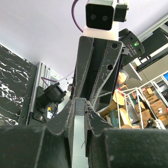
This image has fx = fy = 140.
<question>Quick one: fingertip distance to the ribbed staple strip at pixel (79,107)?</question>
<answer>0.2 in</answer>
